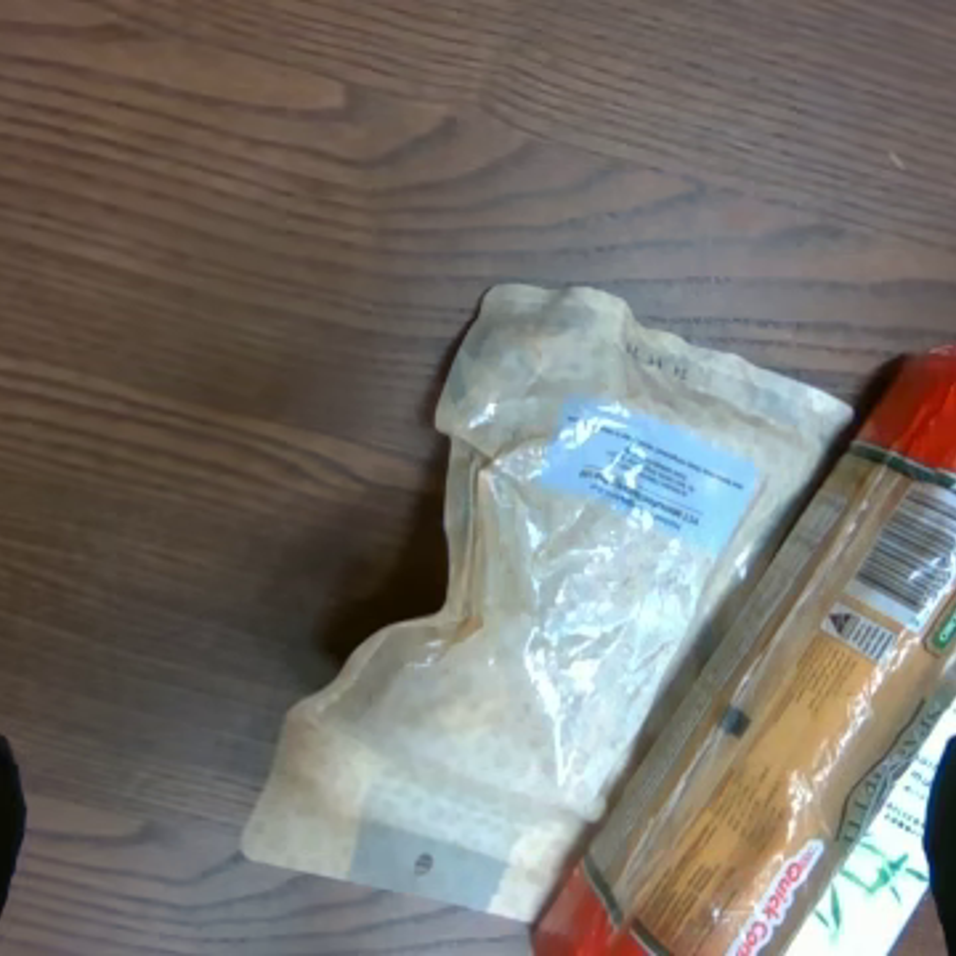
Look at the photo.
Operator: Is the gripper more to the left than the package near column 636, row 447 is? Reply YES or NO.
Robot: YES
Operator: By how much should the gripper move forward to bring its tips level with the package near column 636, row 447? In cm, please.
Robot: 18.9
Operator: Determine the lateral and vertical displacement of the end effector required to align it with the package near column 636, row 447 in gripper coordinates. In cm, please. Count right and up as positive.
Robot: [5.8, -4.2]
